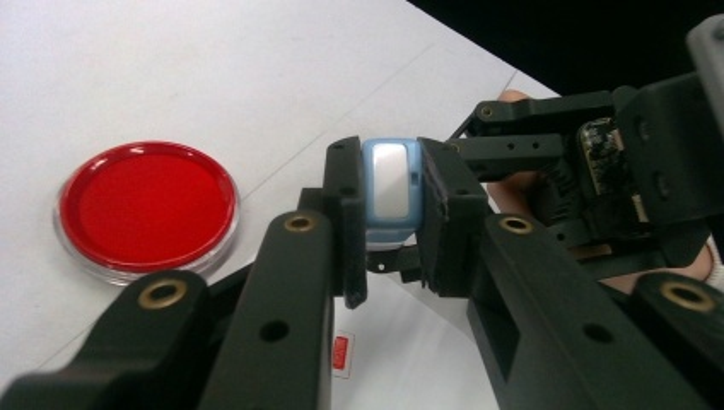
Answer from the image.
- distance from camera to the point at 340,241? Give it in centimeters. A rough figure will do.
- about 9 centimeters
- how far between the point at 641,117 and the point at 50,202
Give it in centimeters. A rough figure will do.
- about 25 centimeters
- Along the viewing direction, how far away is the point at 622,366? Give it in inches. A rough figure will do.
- about 2 inches
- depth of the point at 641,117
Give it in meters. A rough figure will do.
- about 0.12 meters
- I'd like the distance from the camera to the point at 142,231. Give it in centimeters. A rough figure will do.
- about 17 centimeters
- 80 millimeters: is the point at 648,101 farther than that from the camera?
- yes
